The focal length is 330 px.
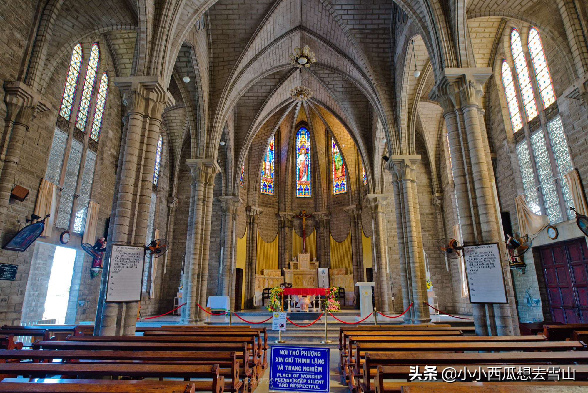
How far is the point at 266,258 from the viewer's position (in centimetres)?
2289

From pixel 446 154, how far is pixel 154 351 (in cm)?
1777

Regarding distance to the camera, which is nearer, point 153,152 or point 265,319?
point 153,152

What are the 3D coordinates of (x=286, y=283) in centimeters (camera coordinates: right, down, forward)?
(-48, 558, 2130)

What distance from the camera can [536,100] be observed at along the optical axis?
12.1 metres

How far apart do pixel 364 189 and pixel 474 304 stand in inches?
589

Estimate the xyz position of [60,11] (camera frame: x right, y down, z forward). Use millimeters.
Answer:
(-7695, -6065, 10852)

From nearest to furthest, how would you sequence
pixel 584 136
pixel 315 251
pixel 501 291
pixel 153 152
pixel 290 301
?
pixel 501 291 < pixel 153 152 < pixel 584 136 < pixel 290 301 < pixel 315 251

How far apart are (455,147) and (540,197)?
674cm

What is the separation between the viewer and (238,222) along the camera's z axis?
2091cm

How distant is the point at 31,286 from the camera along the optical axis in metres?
11.2

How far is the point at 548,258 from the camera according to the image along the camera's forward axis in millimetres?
11969

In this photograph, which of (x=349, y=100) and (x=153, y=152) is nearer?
(x=153, y=152)

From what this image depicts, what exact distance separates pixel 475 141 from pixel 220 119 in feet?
33.9

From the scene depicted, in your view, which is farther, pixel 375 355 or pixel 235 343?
pixel 235 343

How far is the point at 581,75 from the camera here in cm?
872

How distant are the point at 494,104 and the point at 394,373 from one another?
1489 cm

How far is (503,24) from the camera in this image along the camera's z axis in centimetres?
1304

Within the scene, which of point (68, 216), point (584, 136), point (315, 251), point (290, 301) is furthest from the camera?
point (315, 251)

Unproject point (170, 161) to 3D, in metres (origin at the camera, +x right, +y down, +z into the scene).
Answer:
(-7.47, -2.11, 19.92)

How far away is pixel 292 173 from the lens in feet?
82.5

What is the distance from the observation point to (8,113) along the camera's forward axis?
8797 millimetres

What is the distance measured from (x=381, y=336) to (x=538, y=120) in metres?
11.2
